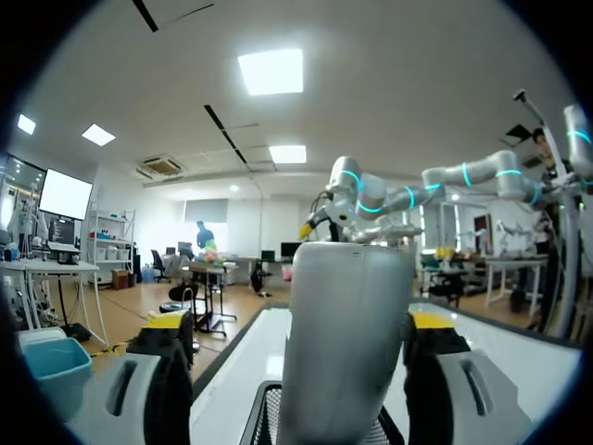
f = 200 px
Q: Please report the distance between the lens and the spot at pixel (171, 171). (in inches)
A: 137.3
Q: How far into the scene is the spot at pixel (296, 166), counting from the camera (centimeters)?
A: 382.9
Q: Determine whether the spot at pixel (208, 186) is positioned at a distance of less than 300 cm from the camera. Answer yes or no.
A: no
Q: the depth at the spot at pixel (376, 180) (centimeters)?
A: 65.9
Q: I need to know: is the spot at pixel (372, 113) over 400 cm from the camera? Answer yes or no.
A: no
